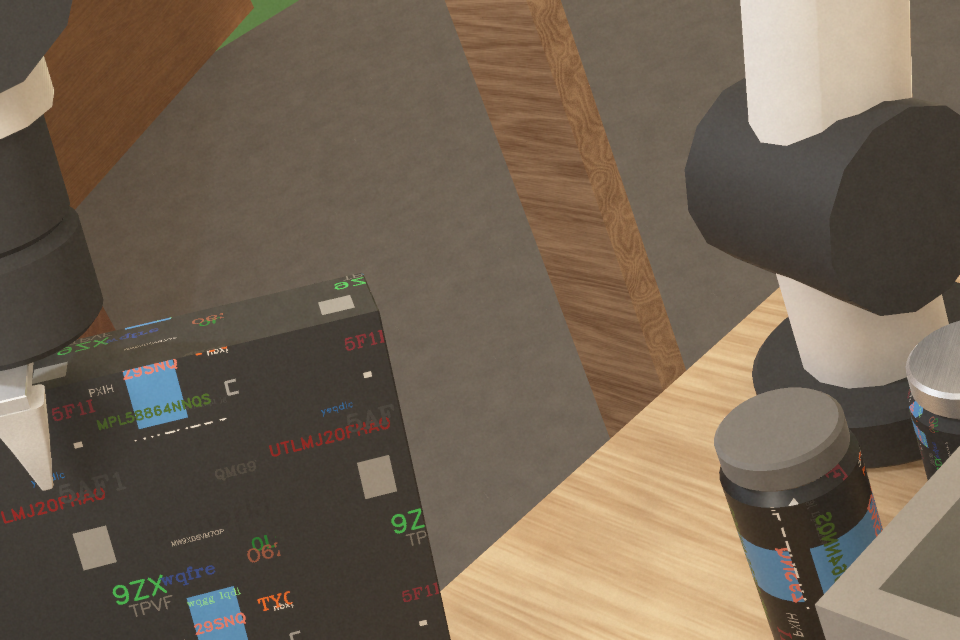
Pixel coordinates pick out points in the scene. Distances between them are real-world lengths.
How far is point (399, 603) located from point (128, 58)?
437.8 cm

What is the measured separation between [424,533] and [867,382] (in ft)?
0.954

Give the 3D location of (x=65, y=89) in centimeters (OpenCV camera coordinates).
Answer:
(-118.9, -66.1, 452.4)

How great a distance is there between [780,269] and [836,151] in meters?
0.081

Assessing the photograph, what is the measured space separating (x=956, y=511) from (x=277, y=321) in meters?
0.297

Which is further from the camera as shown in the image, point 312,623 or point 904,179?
point 904,179

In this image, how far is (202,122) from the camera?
15.553 ft

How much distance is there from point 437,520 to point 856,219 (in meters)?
1.896

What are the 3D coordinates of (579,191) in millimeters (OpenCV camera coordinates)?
(130, -168, 2061)

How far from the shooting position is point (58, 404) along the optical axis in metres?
0.633

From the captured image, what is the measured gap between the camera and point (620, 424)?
232.9cm

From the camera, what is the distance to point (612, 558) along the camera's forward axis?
857 mm

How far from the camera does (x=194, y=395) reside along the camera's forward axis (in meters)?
0.643

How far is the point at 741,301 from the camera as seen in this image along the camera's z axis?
2853 millimetres

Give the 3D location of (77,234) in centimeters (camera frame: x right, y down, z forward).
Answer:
(-15.6, -3.3, 61.1)

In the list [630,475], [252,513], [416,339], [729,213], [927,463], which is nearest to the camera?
[252,513]

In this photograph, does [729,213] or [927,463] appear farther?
[729,213]

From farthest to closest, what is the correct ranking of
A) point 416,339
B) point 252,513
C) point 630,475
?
point 416,339
point 630,475
point 252,513

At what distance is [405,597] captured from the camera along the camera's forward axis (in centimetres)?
69.0

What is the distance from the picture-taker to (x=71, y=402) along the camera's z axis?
2.079 ft

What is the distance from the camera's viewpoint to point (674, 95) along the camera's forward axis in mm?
3718

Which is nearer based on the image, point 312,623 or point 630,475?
point 312,623

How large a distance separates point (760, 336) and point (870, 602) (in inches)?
21.61
